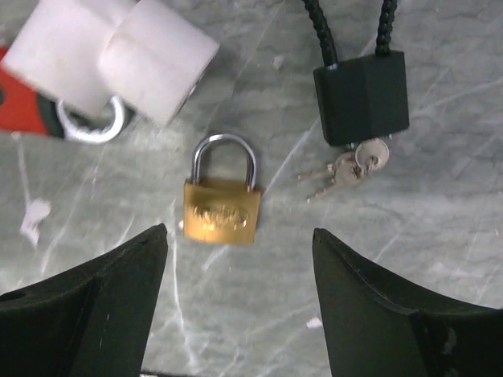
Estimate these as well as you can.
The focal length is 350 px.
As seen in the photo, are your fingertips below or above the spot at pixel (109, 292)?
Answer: The fingertips appear above the spot at pixel (109, 292) in the photo.
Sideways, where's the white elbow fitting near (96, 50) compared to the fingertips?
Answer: Measured sideways from the fingers, the position of the white elbow fitting near (96, 50) is 4.4 centimeters left.
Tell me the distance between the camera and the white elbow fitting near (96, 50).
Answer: The distance from the camera to the white elbow fitting near (96, 50) comes out to 11.2 centimeters.
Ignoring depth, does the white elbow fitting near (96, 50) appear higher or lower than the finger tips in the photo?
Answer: In the photo, the white elbow fitting near (96, 50) appears higher than the finger tips.
